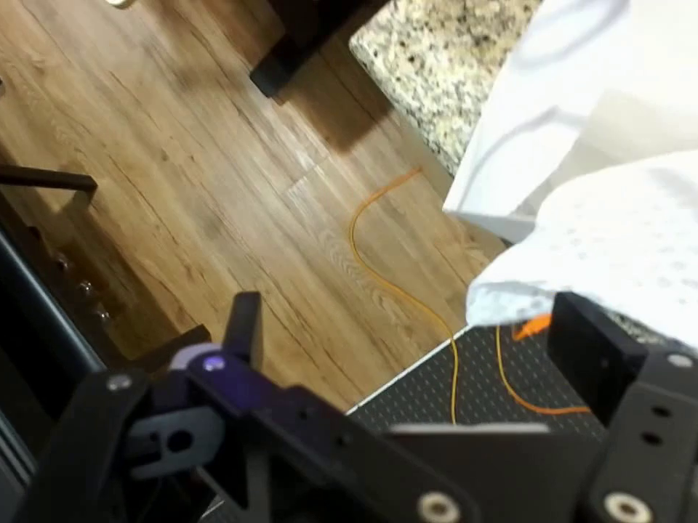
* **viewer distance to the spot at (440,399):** 139 centimetres.
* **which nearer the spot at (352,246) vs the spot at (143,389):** The spot at (143,389).
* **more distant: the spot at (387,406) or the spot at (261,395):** The spot at (387,406).
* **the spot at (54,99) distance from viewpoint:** 144 centimetres.
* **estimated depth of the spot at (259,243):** 142 centimetres.
